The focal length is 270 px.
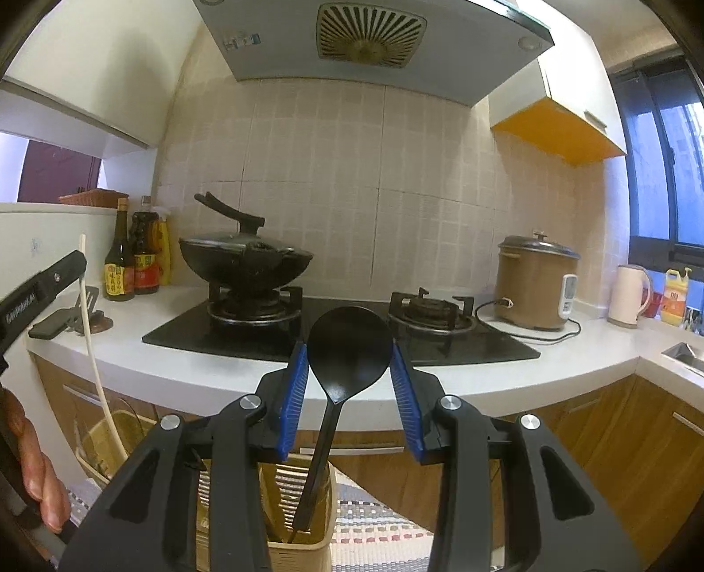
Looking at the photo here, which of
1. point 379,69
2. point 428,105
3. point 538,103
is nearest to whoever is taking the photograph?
point 538,103

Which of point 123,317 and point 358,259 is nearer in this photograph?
point 123,317

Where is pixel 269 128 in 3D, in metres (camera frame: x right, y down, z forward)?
(-0.274, -0.522, 0.764)

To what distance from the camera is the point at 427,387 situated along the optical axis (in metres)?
0.09

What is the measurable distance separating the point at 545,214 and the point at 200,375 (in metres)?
1.25

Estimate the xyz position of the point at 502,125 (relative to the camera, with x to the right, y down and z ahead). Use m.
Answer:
(0.563, -0.602, 0.776)

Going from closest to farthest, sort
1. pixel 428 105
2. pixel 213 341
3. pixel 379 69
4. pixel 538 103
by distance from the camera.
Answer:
1. pixel 213 341
2. pixel 538 103
3. pixel 379 69
4. pixel 428 105

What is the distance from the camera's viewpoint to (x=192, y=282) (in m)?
0.82

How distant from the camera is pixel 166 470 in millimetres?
47

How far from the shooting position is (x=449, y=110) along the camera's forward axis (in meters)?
0.81

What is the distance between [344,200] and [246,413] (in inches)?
32.29

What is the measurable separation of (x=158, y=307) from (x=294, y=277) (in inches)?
13.91

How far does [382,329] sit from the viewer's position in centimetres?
12.2

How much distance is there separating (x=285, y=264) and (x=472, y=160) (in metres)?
0.78

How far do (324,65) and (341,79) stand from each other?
3.31 inches

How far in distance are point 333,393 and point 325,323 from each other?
3.3 cm

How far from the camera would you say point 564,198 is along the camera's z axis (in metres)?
0.91

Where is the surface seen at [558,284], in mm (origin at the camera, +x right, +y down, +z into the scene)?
(546, -3, 570)

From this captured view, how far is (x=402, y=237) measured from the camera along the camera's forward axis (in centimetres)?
86.9

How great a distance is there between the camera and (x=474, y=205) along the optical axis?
87.4 cm

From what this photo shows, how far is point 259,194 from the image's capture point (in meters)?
0.80

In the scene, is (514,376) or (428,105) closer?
(514,376)
